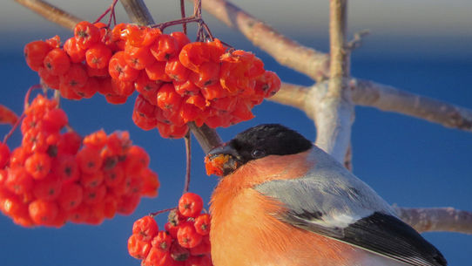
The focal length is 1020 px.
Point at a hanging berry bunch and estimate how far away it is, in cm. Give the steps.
Position in the image: (155, 75)
Edges: (24, 52), (272, 94)
Size in pixels = sqrt((272 - 24)^2 + (94 - 52)^2) = 252 px
True size: about 9.0 cm
Depth = focal length * true size / size in pixels = 1020 * 9.0 / 252 = 36.4 cm
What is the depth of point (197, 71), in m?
0.356
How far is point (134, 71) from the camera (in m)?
0.361
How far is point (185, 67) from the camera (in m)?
0.357
